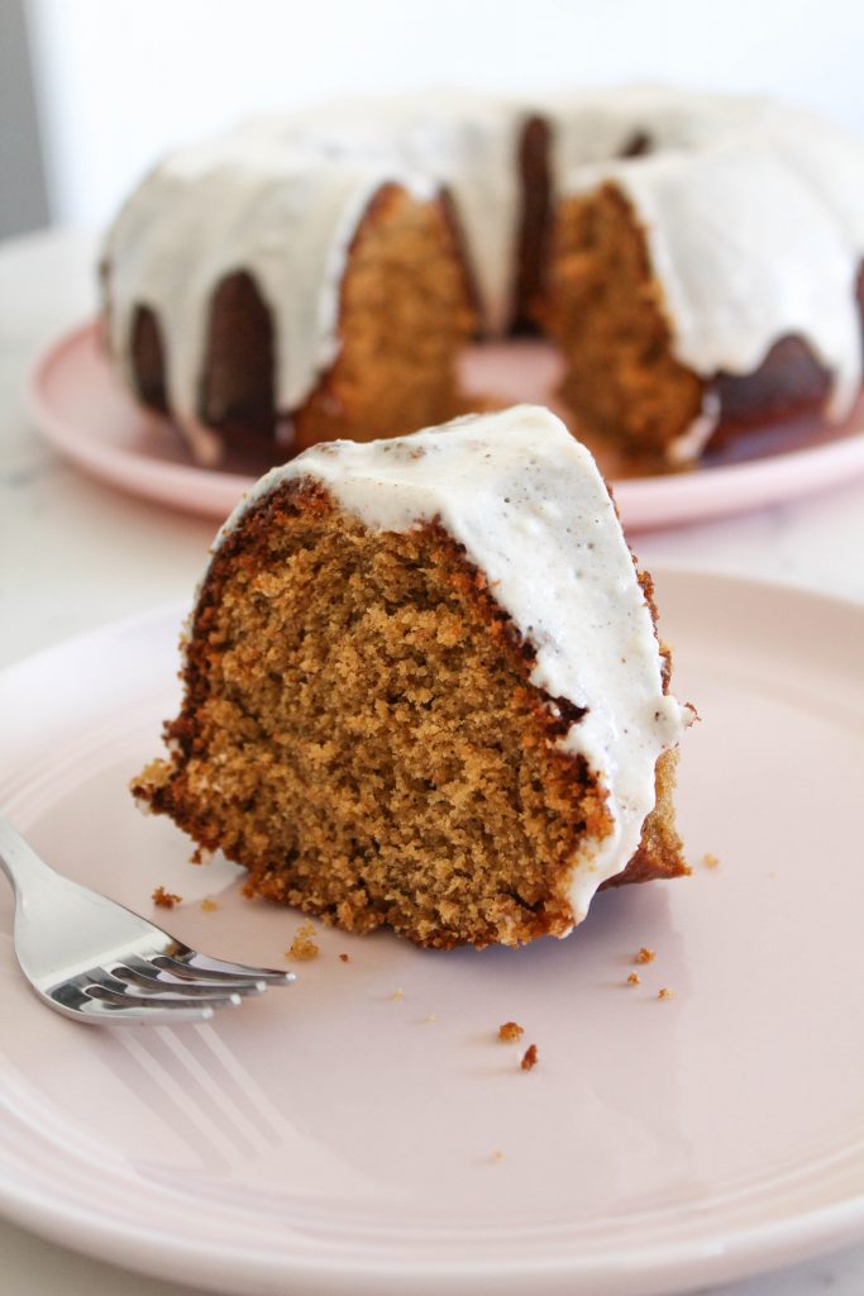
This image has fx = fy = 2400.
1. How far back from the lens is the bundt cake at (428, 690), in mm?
374
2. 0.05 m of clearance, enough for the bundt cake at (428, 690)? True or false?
false
